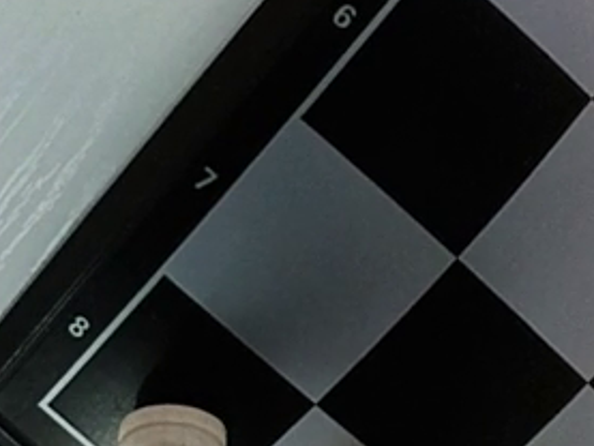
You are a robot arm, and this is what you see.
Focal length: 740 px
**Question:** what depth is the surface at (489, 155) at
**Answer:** 4 in

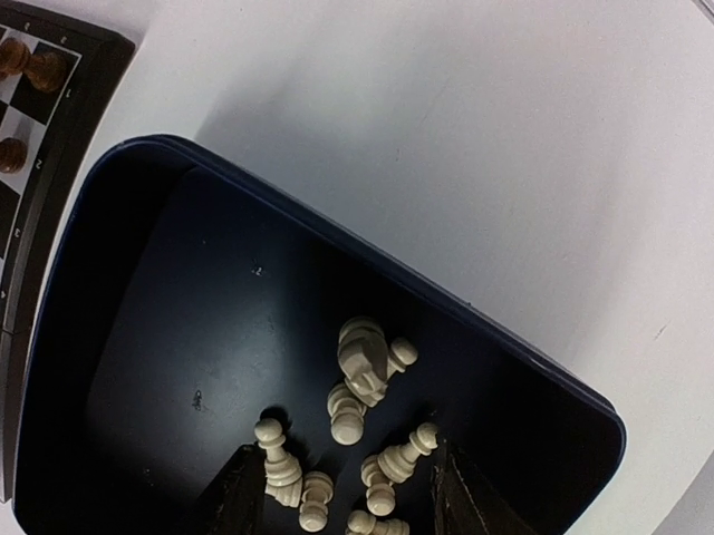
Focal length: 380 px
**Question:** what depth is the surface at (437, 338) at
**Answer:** 6 in

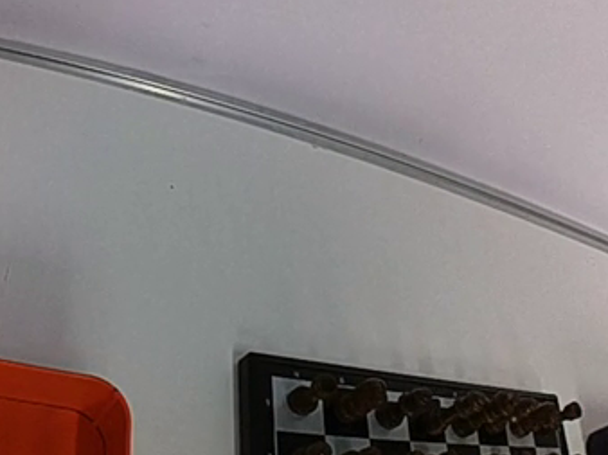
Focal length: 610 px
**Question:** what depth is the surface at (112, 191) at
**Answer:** 15 in

